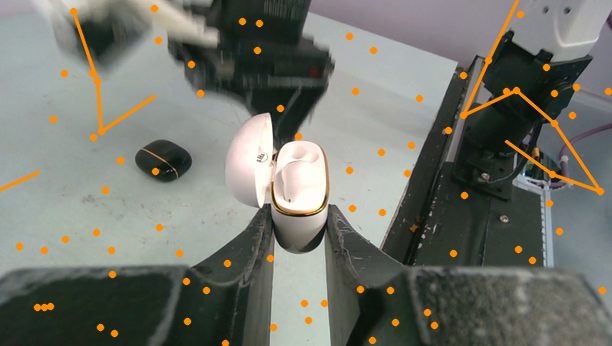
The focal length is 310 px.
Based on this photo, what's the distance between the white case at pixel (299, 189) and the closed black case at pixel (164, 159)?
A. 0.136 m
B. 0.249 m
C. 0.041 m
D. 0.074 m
B
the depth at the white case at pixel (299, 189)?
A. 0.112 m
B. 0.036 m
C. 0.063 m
A
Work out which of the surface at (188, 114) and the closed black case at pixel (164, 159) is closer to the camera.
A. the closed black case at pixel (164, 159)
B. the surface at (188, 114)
A
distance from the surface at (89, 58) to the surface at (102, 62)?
0.006 m.
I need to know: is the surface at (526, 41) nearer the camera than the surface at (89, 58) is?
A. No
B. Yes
A
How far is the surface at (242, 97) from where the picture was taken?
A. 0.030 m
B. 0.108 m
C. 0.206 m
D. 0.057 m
C
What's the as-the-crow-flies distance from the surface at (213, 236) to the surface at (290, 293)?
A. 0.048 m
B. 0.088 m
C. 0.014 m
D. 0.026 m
B
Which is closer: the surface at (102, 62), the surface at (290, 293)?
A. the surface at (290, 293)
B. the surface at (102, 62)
B
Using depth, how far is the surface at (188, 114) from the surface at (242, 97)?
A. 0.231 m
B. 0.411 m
A
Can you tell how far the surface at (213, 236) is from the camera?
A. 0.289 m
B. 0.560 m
A
